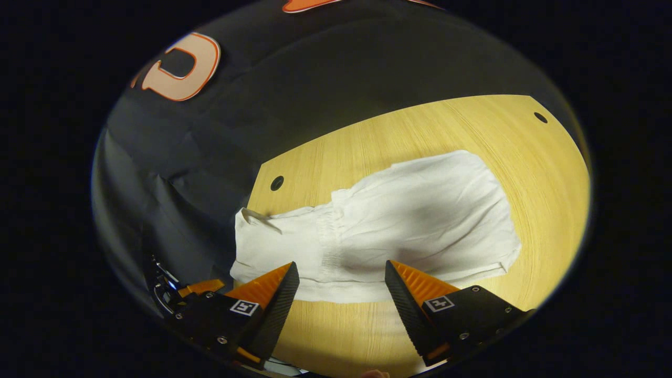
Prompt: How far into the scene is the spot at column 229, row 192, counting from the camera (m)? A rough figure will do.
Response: I'd estimate 0.63 m.

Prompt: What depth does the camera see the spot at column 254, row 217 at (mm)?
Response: Roughly 449 mm.

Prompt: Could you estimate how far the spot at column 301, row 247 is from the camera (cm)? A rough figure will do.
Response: 33 cm, roughly.

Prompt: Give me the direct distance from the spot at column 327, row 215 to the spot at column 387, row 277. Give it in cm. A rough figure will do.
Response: The distance is about 18 cm.

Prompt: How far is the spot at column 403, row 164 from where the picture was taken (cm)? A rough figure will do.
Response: The depth is 30 cm.

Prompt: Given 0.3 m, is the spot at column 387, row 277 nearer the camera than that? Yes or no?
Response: Yes.

